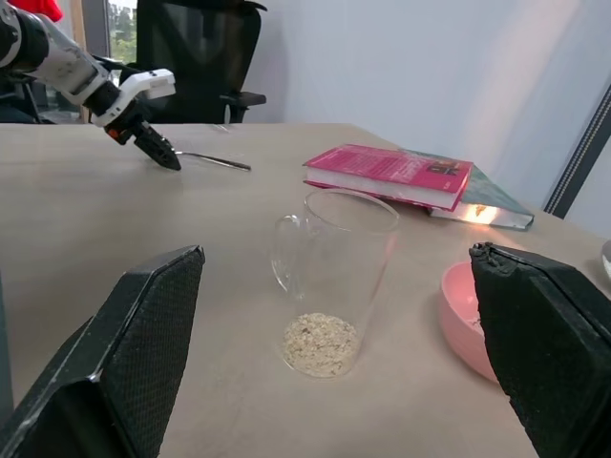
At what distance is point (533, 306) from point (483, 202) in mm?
552

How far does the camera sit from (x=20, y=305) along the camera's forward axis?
28.5 cm

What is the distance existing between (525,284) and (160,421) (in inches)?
2.98

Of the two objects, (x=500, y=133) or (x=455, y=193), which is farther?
(x=500, y=133)

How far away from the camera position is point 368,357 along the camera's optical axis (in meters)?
0.29

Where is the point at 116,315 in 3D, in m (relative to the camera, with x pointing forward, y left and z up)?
(0.064, 0.032, -0.015)

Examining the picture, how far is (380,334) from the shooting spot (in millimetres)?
316

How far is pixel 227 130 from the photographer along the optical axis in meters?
0.78

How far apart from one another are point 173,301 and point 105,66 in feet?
1.81

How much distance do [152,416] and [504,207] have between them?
1.994 feet

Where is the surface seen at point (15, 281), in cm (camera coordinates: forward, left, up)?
(30.5, 23.9, -4.3)

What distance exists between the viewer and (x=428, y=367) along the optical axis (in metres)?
0.29

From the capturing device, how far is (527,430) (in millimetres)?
74

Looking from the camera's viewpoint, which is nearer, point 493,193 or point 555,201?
point 493,193

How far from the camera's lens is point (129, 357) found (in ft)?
0.20

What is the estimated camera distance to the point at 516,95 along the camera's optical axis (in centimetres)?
86.2

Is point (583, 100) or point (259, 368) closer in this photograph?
point (259, 368)
